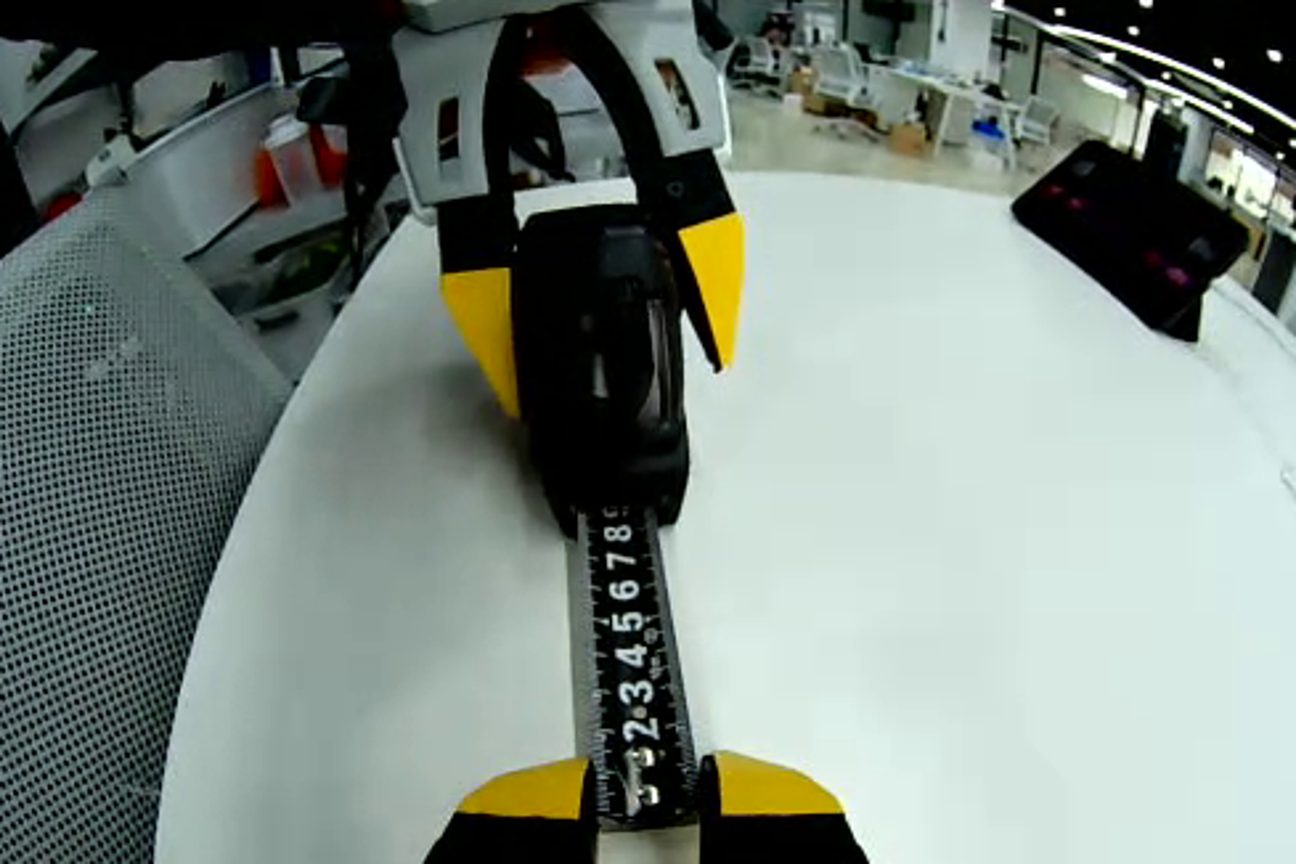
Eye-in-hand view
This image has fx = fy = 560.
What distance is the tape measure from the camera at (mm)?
123 mm
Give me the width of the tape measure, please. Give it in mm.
26 mm
